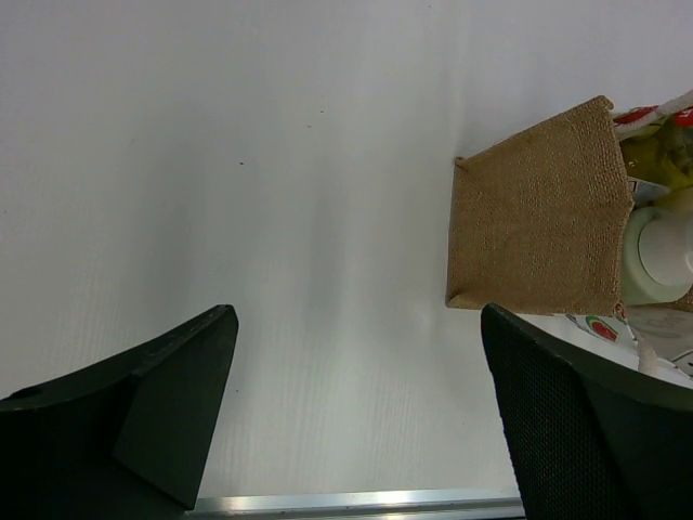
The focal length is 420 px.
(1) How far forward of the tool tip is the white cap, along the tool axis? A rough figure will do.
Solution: 11 cm
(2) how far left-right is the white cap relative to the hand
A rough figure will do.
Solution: 21 cm right
